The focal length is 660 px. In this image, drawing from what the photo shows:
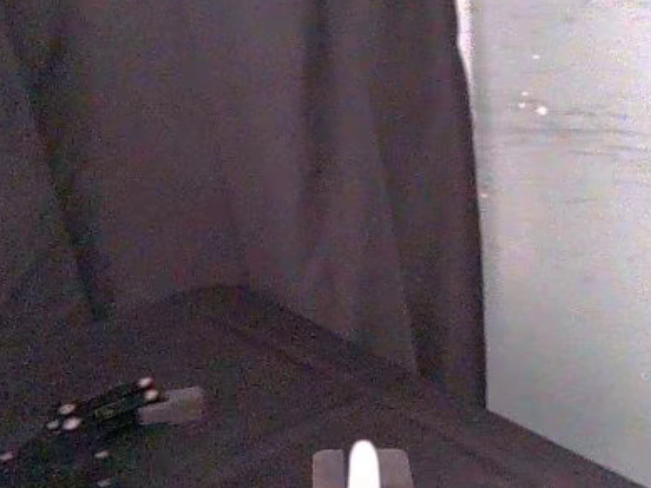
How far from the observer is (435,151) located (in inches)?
32.16

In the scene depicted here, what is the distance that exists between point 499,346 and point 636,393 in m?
0.192

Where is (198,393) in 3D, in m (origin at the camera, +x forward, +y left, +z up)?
(0.354, 0.068, -0.080)

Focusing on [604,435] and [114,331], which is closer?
[114,331]

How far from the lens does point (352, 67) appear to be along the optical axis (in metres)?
0.797

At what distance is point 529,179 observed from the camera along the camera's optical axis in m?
0.796

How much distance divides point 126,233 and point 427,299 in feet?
1.307

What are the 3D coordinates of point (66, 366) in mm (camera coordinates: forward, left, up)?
(677, 267, -127)

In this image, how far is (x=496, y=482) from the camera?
44.4 cm

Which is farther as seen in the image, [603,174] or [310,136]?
[310,136]

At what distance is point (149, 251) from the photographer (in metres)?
0.786

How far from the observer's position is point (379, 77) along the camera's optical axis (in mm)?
804

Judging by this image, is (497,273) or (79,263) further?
(497,273)

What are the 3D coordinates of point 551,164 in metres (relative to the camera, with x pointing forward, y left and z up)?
(0.767, -0.263, 0.093)

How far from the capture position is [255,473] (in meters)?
0.484

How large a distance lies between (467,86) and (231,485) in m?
0.546

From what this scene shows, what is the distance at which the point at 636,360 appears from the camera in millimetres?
755

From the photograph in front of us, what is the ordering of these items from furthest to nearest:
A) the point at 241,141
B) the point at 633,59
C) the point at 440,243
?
the point at 440,243 → the point at 241,141 → the point at 633,59

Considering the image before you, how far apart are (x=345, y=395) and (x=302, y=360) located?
81 millimetres

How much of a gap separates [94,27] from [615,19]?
53.4 cm

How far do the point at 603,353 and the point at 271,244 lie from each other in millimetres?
422

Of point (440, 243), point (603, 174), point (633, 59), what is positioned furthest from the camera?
point (440, 243)

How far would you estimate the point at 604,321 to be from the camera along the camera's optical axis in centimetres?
77.4
